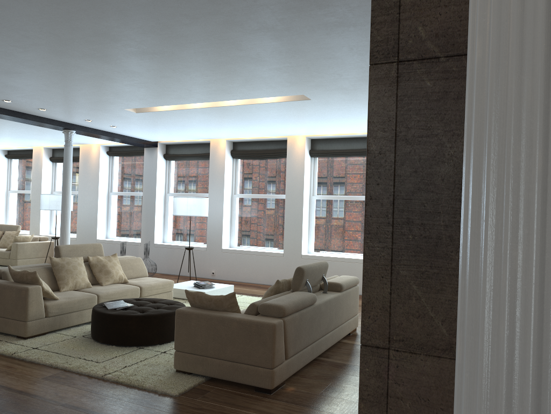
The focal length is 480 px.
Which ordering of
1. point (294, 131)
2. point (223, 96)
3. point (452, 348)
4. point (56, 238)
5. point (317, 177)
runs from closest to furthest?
point (452, 348)
point (223, 96)
point (294, 131)
point (317, 177)
point (56, 238)

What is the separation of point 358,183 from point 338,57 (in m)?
4.93

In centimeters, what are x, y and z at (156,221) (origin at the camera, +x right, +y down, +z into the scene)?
(-276, 34, 1105)

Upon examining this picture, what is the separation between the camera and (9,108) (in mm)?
7626

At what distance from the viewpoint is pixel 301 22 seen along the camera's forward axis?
12.4ft

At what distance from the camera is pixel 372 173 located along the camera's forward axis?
67.4 inches

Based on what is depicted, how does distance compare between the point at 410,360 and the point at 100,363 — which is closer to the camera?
the point at 410,360

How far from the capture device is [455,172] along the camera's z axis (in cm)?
159

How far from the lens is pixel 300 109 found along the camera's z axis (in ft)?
22.8

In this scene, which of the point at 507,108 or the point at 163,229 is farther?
the point at 163,229

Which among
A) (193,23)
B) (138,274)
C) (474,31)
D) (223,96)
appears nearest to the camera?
(474,31)

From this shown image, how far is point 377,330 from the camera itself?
1.69m

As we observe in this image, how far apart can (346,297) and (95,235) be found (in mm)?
8114

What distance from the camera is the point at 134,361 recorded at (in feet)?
14.9

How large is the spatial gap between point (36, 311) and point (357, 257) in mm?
5658

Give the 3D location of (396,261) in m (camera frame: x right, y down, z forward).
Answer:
(0.42, 0.19, 1.67)

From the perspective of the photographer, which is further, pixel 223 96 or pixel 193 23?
pixel 223 96

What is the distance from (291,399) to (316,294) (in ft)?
5.46

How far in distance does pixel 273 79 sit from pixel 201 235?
603cm

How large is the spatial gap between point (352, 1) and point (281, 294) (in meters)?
2.69

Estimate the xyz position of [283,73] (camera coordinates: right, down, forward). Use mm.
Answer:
(91, -1449, 5192)

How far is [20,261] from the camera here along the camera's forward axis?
35.8 feet

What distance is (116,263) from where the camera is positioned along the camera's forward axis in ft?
22.9
